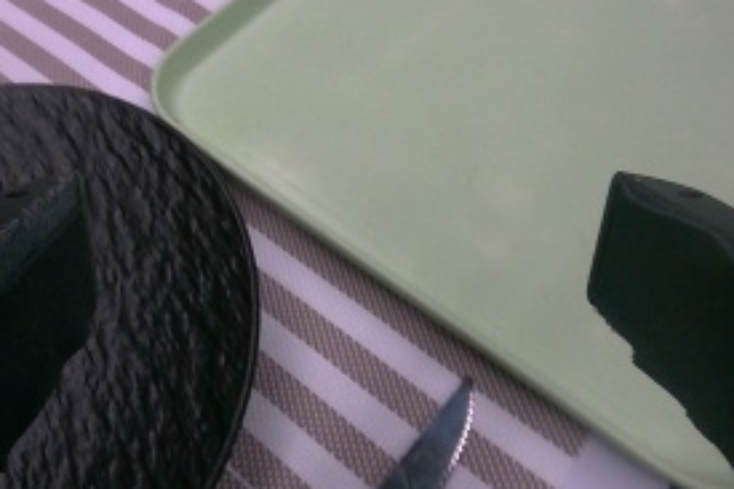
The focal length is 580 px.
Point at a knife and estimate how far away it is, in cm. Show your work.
Pixel: (417, 468)
Edge pixels: (402, 458), (443, 488)
Size in the image = sqrt((443 - 402)^2 + (488 - 458)^2) = 51 px
True size ≈ 1.4 cm
Depth = focal length * true size / size in the image = 580 * 1.4 / 51 = 15.9 cm
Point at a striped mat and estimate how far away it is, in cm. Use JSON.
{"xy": [337, 330], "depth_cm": 20.0}
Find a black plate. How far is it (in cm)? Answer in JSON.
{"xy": [137, 209], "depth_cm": 21.0}
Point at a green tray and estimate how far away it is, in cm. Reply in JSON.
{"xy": [431, 102], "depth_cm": 24.5}
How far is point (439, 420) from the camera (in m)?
0.18
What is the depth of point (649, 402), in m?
0.18
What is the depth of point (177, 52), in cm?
25.5
